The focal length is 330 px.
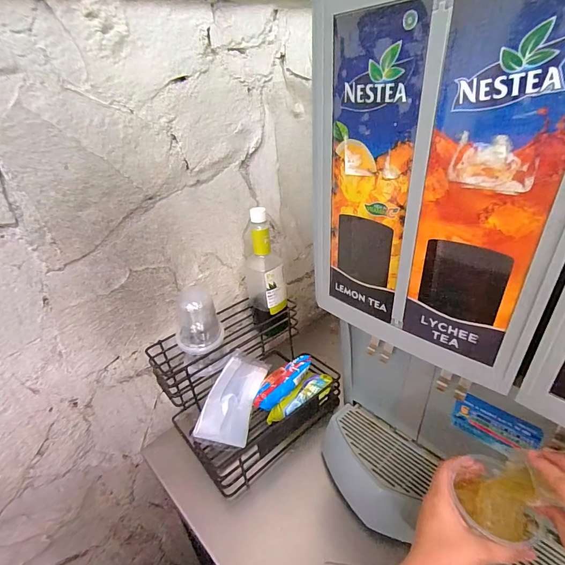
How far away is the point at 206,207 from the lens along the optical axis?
640mm

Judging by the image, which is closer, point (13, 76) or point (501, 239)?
point (501, 239)

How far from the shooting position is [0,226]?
0.44m

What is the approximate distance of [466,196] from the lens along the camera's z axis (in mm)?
269

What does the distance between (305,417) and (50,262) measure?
1.658ft

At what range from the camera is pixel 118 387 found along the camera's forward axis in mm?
626

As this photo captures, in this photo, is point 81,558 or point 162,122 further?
point 81,558

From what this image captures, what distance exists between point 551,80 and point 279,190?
553 mm

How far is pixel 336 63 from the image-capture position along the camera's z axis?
0.30m

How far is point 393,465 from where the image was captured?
1.742 ft

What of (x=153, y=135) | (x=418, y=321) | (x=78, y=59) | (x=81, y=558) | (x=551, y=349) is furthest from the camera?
(x=81, y=558)

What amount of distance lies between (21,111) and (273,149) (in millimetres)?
414

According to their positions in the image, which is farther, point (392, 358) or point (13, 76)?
point (392, 358)

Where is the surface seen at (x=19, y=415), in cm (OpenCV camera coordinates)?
(-41.1, 20.7, 51.9)

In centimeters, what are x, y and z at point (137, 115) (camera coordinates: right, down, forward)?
(-21.3, -24.6, 48.9)

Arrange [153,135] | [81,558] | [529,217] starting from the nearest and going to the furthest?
[529,217] < [153,135] < [81,558]

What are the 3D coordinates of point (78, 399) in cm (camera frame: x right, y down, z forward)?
(-35.7, 20.5, 58.2)

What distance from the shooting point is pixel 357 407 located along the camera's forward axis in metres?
0.64

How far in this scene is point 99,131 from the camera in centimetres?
46.2

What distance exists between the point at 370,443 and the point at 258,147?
1.923ft

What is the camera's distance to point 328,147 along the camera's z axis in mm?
347

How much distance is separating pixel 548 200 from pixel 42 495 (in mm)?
825

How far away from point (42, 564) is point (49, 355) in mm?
429
